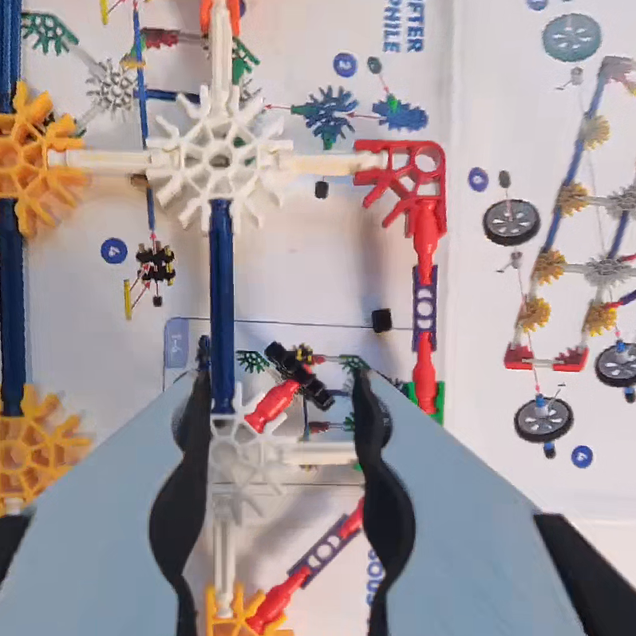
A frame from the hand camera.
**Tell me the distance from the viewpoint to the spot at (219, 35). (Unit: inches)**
about 7.1 in

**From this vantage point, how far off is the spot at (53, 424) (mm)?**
about 165 mm

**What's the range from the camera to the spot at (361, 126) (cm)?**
about 19.7 cm

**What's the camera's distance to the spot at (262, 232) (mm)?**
about 186 mm

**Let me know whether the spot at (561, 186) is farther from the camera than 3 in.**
yes

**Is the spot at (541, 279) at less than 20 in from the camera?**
yes

